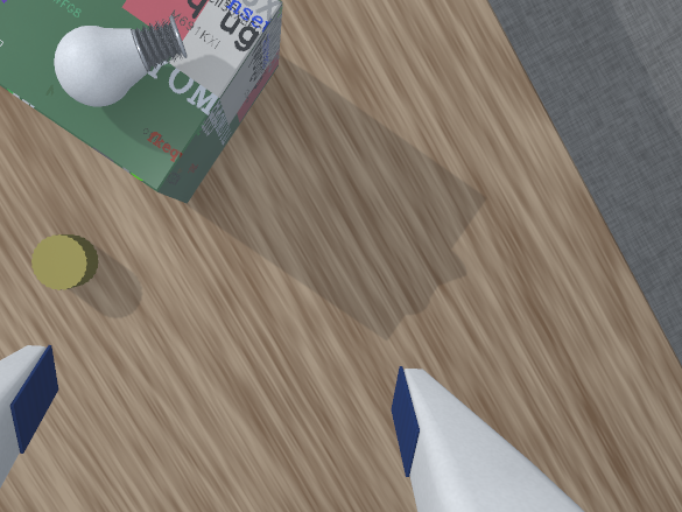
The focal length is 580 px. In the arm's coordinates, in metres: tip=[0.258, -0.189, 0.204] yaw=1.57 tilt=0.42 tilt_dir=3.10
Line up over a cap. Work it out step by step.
Cap: at (64, 261)
Spot straight below the gripper: (250, 289)
Offset right in the image ≈ -0.104 m
Offset up in the image ≈ 0.012 m
Image right, in the arm's axes = (cos(yaw), sin(yaw)) = (cos(1.57), sin(1.57)) = (0.001, 1.000)
Image up, in the arm's axes = (-sin(yaw), cos(yaw)) = (-1.000, 0.001)
Move = offset right × image right + offset up × image up = -0.104 × (0.001, 1.000) + 0.012 × (-1.000, 0.001) = (-0.012, -0.104) m
Goal = tip + move = (0.258, -0.189) + (-0.012, -0.104) = (0.246, -0.293) m
Length of the move = √((-0.012)² + (-0.104)²) = 0.105 m
Lined up to begin with (within 0.02 m)? 0.105 ≥ 0.02, so no
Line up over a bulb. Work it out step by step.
Bulb: at (112, 60)
Spot straight below the gripper: (250, 289)
Offset right in the image ≈ -0.055 m
Offset up in the image ≈ 0.095 m
Image right, in the arm's axes = (cos(yaw), sin(yaw)) = (cos(1.57), sin(1.57)) = (0.001, 1.000)
Image up, in the arm's axes = (-sin(yaw), cos(yaw)) = (-1.000, 0.001)
Move = offset right × image right + offset up × image up = -0.055 × (0.001, 1.000) + 0.095 × (-1.000, 0.001) = (-0.095, -0.055) m
Goal = tip + move = (0.258, -0.189) + (-0.095, -0.055) = (0.163, -0.244) m
Length of the move = √((-0.095)² + (-0.055)²) = 0.110 m
Lined up to begin with (within 0.02 m)? 0.110 ≥ 0.02, so no
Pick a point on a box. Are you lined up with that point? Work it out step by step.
Box: at (161, 106)
Spot straight below the gripper: (250, 289)
Offset right in the image ≈ -0.041 m
Offset up in the image ≈ 0.085 m
Image right, in the arm's axes = (cos(yaw), sin(yaw)) = (cos(1.57), sin(1.57)) = (0.001, 1.000)
Image up, in the arm's axes = (-sin(yaw), cos(yaw)) = (-1.000, 0.001)
Move = offset right × image right + offset up × image up = -0.041 × (0.001, 1.000) + 0.085 × (-1.000, 0.001) = (-0.085, -0.041) m
Goal = tip + move = (0.258, -0.189) + (-0.085, -0.041) = (0.173, -0.230) m
Length of the move = √((-0.085)² + (-0.041)²) = 0.094 m
Lined up (within 0.02 m)? 0.094 ≥ 0.02, so no
